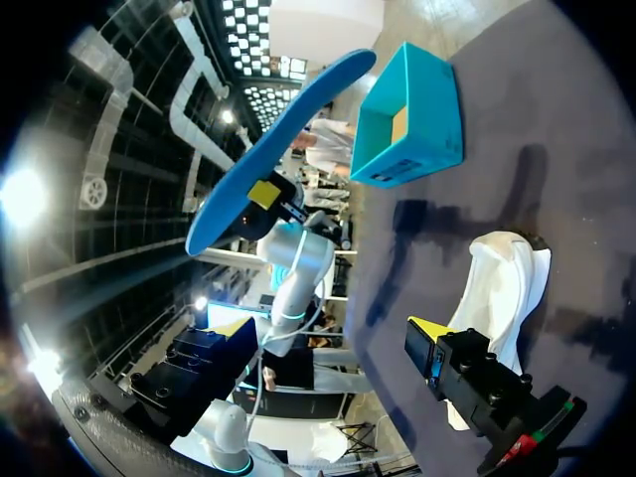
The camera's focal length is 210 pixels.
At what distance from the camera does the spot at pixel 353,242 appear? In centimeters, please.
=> 355.4 cm.
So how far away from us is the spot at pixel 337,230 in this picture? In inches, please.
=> 143.4 in.
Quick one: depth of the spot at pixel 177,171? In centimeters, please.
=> 414.9 cm.
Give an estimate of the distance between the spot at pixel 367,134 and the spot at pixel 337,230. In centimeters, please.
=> 299.9 cm.
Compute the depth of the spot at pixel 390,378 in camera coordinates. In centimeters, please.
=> 47.9 cm.
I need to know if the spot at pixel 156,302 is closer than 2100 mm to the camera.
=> Nope.
